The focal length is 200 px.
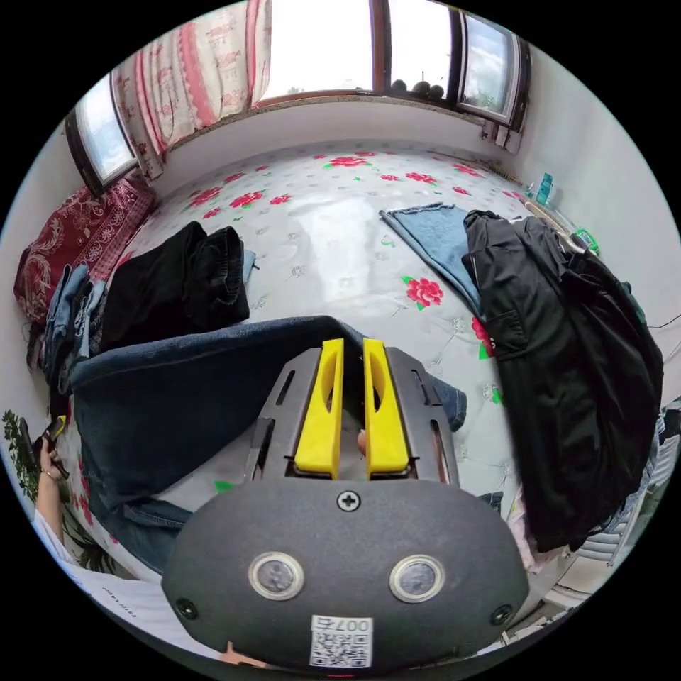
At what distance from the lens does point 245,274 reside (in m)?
0.402

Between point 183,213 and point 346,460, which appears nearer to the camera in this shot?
point 346,460

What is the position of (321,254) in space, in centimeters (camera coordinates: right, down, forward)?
(-4.8, -21.7, 43.8)

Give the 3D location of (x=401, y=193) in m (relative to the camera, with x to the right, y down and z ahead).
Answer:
(0.218, -0.557, 0.579)

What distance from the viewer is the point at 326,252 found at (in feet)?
1.441

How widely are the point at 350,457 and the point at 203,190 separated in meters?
1.407

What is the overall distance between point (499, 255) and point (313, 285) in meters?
0.387

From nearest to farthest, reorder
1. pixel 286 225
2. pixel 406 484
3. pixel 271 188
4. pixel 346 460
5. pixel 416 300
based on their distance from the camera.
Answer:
1. pixel 406 484
2. pixel 346 460
3. pixel 416 300
4. pixel 286 225
5. pixel 271 188

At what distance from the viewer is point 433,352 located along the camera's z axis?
0.326 metres

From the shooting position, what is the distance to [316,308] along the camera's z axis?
0.373 meters

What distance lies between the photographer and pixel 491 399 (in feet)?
0.931

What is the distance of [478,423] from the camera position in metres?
0.269

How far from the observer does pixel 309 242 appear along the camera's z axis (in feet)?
1.505

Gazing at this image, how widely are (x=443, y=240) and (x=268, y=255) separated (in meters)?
0.451

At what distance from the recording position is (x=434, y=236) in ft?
1.478

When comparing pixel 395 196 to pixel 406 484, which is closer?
pixel 406 484

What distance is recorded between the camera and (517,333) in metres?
0.249

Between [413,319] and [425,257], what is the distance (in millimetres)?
180

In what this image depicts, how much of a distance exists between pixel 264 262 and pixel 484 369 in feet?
1.729

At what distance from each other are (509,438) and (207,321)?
21.54 inches

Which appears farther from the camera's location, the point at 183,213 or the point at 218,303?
the point at 183,213

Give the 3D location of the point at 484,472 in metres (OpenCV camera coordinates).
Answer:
(0.231, 0.202, 0.234)

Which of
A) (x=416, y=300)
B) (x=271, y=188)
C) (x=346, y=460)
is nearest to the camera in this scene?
(x=346, y=460)
